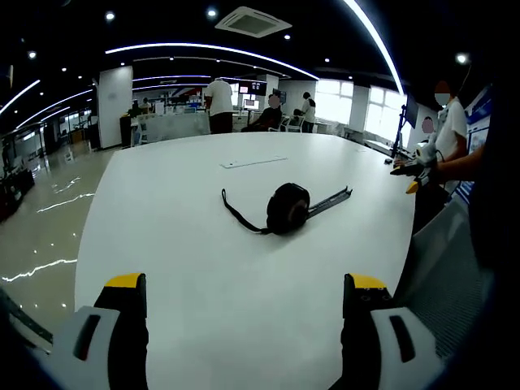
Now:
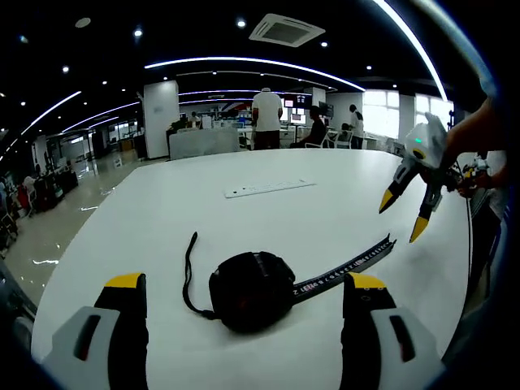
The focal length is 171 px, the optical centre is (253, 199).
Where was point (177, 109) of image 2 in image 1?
[130, 95]
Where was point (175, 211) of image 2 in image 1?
[189, 180]
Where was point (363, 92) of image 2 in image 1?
[317, 80]
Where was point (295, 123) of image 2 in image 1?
[248, 108]
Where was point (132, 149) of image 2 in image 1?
[83, 140]
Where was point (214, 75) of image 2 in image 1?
[170, 61]
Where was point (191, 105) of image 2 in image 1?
[142, 91]
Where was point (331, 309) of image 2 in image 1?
[325, 221]
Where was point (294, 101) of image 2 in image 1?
[249, 88]
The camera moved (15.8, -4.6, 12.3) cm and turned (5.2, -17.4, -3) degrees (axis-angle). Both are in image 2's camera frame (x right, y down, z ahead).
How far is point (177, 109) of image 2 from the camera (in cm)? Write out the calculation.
In image 1: (130, 95)
Lens distortion: too large to triangulate
Estimated depth ≈ 490.7 cm
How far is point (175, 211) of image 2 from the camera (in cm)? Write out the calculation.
In image 1: (189, 180)
Lens distortion: too large to triangulate
Estimated depth ≈ 38.8 cm
